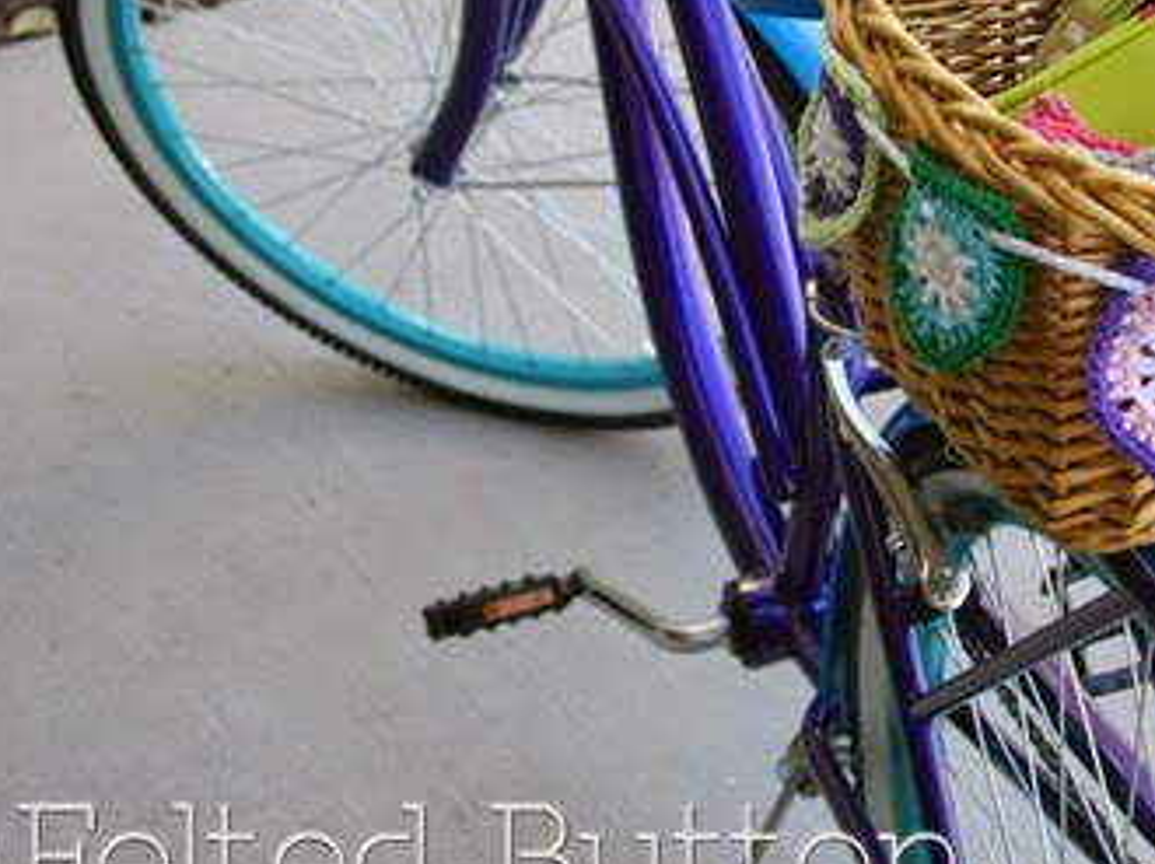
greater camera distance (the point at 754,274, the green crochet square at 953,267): The point at 754,274
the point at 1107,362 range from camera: 1.29 meters
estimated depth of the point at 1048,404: 1.33 meters
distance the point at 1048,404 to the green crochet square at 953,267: 0.07 meters
